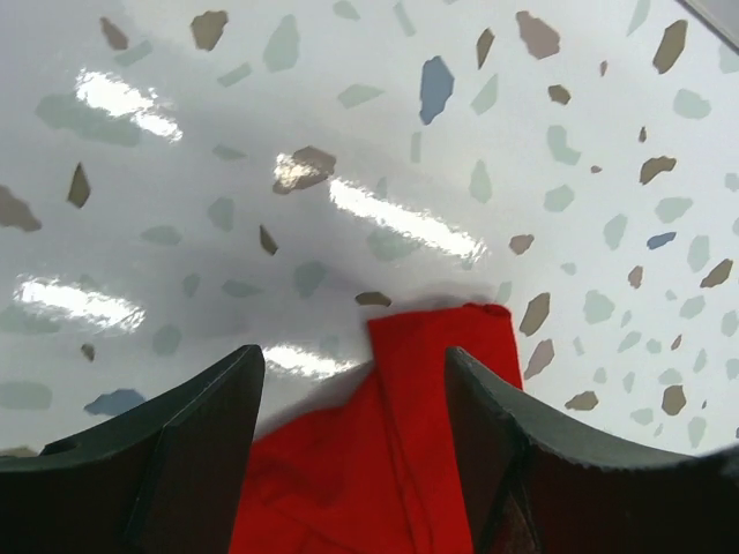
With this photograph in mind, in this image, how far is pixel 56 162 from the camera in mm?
129

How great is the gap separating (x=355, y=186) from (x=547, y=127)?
0.259 feet

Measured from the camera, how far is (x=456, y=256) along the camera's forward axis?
0.176 meters

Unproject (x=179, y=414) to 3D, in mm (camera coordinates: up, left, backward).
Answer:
(-26, 39, -88)

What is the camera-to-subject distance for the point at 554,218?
0.184m

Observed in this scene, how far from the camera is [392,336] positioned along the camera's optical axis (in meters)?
0.174

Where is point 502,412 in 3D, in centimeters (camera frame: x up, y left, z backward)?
(-2.6, -2.5, -9.0)

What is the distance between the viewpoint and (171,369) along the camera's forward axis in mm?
157

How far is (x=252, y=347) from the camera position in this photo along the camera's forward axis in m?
0.141

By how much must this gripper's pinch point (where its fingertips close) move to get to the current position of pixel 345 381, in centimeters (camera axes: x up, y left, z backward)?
(-1.5, 0.4, -3.0)

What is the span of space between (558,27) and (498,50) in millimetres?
25

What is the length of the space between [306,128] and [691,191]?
0.570ft

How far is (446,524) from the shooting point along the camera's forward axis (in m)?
0.208

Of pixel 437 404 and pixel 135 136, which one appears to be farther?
pixel 437 404

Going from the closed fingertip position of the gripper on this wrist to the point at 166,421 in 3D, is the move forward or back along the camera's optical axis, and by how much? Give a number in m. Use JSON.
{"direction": "back", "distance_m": 0.064}

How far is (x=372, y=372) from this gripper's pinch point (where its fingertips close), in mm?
34

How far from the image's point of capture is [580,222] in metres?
0.188

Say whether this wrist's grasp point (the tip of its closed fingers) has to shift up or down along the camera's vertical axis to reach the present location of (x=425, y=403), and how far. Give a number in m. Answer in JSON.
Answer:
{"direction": "down", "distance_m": 0.026}

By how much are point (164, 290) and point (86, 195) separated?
0.037m

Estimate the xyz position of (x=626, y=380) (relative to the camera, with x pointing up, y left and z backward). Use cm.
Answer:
(-5.0, -12.5, -22.4)

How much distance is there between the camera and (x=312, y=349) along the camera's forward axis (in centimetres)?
17.0

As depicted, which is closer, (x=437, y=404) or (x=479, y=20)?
(x=479, y=20)

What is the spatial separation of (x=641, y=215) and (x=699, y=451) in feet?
0.527

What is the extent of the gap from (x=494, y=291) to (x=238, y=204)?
106 millimetres

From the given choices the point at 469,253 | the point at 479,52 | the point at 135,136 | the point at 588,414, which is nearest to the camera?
the point at 135,136

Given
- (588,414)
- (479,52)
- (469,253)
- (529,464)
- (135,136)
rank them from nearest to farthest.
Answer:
(529,464)
(135,136)
(479,52)
(469,253)
(588,414)

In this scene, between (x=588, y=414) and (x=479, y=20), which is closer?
(x=479, y=20)
